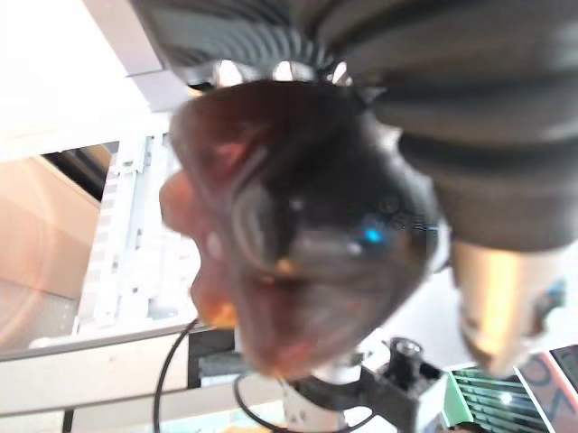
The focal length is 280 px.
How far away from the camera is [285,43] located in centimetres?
7.2

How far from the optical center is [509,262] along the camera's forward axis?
0.07m

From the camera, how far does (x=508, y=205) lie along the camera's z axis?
0.07m

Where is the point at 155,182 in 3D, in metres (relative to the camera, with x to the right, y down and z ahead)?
(-0.210, -0.076, 0.427)

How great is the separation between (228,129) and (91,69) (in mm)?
339

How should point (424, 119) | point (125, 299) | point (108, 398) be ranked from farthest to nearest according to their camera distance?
point (125, 299) → point (108, 398) → point (424, 119)

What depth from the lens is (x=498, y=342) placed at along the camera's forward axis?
0.290ft

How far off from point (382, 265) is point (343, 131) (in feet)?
0.12

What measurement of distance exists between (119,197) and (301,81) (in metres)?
0.43

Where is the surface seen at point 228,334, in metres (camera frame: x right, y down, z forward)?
(-0.058, 0.087, 0.242)

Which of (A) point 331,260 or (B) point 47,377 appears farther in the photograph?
(B) point 47,377

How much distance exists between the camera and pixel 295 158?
0.242 feet

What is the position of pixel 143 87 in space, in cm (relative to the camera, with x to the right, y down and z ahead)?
(-17.2, -16.6, 32.1)

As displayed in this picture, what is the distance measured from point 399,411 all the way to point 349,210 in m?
0.11

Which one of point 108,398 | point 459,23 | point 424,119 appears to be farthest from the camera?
point 108,398

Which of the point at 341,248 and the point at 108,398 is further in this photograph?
the point at 108,398

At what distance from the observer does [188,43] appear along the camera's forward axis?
7.6cm

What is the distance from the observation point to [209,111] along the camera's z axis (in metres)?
0.07

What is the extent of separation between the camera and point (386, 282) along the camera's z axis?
0.08m

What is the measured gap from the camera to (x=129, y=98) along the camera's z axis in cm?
33.5

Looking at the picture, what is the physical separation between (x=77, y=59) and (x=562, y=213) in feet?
1.34

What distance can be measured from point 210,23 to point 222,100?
0.02 metres
